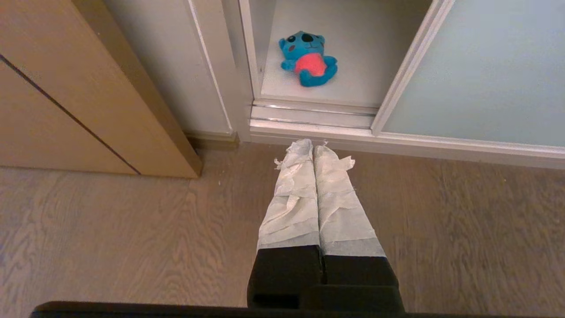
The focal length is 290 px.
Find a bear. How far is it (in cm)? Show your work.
Position in the image: (309, 57)
Edge pixels: (292, 35), (321, 84)
Apparent span = √((321 − 292)² + (84 − 35)²) = 57 px
Real span ≈ 16.2 cm
Distance from the camera = focal length × real span / apparent span = 290 × 16.2 / 57 = 82.4 cm
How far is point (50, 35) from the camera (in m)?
0.35
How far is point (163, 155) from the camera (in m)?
0.65
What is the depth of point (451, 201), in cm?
75.5
